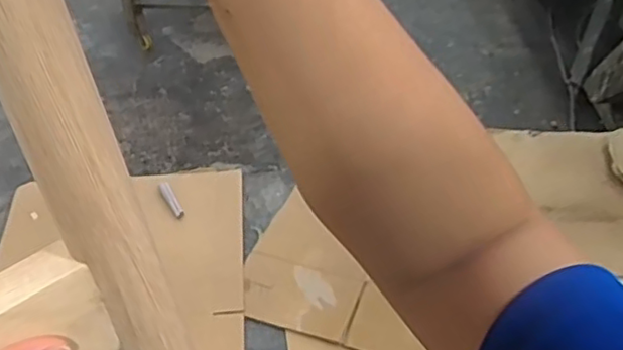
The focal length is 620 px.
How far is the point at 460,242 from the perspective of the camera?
30.5 centimetres

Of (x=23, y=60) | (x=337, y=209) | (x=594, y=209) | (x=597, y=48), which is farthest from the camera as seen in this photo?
(x=597, y=48)

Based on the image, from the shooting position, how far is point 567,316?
0.278m

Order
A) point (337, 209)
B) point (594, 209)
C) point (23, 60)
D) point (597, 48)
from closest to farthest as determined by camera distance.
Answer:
1. point (23, 60)
2. point (337, 209)
3. point (594, 209)
4. point (597, 48)

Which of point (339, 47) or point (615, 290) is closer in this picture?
point (339, 47)

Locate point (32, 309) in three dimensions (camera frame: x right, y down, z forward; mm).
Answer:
(-121, 58, 251)

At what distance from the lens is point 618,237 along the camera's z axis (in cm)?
122.6

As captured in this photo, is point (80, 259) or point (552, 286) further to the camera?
point (552, 286)

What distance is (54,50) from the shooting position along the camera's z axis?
22.0 centimetres

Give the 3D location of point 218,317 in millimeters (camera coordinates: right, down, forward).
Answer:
(-177, 268, 1131)

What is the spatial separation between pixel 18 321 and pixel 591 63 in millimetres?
2533

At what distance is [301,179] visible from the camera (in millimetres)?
311

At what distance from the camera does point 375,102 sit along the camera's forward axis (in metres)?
0.270

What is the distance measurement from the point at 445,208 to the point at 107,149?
15.5 cm

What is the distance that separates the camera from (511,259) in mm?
306

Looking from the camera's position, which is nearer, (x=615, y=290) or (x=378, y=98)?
(x=378, y=98)

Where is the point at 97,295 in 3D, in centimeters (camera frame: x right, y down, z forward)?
(-9.6, 5.3, 26.4)

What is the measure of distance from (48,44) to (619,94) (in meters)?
2.183

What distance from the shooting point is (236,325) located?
1.121m

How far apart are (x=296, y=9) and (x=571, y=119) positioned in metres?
2.553

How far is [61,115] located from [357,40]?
0.394 ft

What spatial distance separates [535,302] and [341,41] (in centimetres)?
14.4

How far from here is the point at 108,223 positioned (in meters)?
0.250
